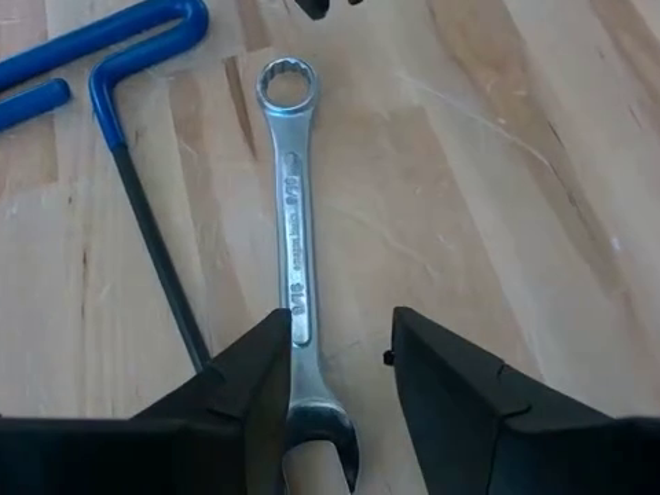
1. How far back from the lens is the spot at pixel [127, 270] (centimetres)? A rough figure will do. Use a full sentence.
Along the camera's viewing axis, the spot at pixel [127, 270] is 14 centimetres out.
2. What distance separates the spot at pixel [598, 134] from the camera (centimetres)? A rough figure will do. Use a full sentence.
The range from the camera to the spot at pixel [598, 134] is 15 centimetres.
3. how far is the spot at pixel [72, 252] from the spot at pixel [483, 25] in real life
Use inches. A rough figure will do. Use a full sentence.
The direct distance between the spot at pixel [483, 25] and the spot at pixel [72, 252] works out to 7 inches.
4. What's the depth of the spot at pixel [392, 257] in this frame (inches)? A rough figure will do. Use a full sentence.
The spot at pixel [392, 257] sits 5 inches from the camera.
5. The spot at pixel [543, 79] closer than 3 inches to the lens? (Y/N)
N.
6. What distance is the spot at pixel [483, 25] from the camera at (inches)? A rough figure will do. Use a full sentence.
Relative to the camera, the spot at pixel [483, 25] sits at a depth of 7 inches.
